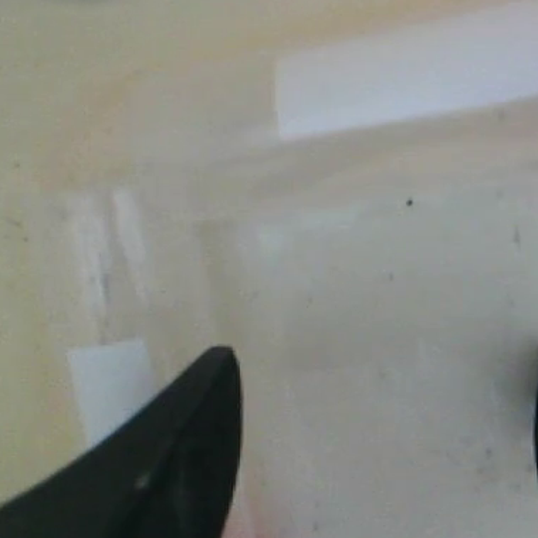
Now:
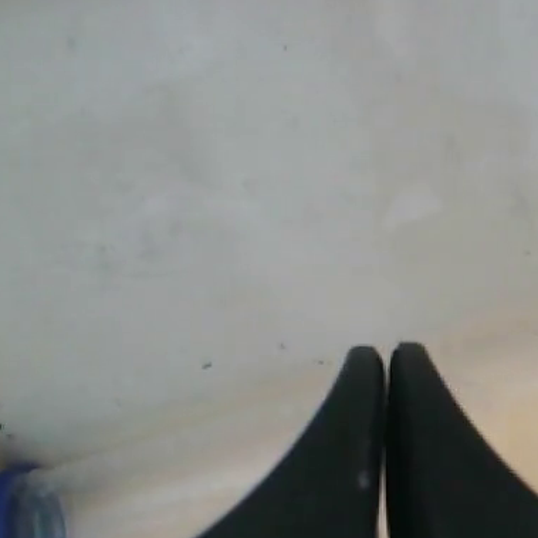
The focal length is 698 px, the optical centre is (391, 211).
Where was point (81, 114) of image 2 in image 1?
[522, 315]
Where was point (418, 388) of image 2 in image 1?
on the gripper
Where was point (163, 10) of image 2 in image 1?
out of view
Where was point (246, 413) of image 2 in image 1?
out of view
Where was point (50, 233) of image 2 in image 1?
[454, 427]
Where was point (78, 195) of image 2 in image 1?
[494, 395]
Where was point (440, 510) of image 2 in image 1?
on the gripper
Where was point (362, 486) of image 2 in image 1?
on the gripper
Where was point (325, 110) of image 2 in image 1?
out of view
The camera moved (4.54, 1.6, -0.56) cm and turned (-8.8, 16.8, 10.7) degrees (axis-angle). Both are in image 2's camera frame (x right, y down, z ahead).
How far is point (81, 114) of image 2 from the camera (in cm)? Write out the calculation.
Match in image 1: (522, 315)
Lens distortion: small
Without the rotation = (522, 315) rotated by (8.8, -16.8, -10.7) degrees = (323, 200)
Parallax in x = 323 - 81 = 242 px
Pixels from centre = 323 - 391 = -68 px
Depth = (focal length · move right - pixels from centre · move ahead) / parallax = (698 · 4.54 - (-68) · (-0.56)) / 242 = (3168.92 - 38.08) / 242 = 3130.84 / 242 = 12.9 cm
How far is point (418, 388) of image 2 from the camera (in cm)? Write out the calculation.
Match in image 1: it moves with the camera, so can't triangulate
Depth ≈ 9.9 cm
